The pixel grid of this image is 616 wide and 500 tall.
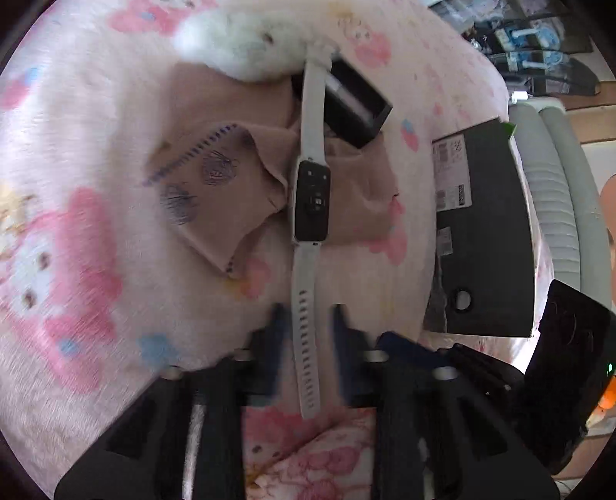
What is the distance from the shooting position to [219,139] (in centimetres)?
8.4

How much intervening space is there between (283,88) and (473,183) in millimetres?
216

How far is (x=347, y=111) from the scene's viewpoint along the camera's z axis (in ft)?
0.404

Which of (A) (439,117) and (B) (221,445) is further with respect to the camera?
(A) (439,117)

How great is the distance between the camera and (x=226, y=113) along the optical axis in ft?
0.285

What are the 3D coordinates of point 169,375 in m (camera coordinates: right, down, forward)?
(-0.049, 0.044, 0.065)

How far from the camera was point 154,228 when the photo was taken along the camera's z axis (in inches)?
2.80

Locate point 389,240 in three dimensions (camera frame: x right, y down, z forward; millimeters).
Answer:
(54, -8, 149)

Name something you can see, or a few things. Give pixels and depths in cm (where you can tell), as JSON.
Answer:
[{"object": "box", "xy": [485, 231], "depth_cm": 18.7}, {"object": "beige cloth", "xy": [231, 185], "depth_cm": 8.8}, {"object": "watch", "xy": [312, 200], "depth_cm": 10.8}, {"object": "pink blanket", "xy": [77, 231]}]

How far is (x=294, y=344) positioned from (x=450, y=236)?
0.195 metres

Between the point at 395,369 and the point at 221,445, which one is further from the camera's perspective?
the point at 395,369

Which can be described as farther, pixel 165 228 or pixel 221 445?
pixel 165 228

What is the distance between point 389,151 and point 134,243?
0.548 ft

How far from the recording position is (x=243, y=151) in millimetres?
90

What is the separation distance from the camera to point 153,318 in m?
0.072

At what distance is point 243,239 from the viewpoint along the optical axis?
96 mm

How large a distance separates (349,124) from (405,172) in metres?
0.067

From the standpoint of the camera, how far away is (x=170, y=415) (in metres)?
0.047
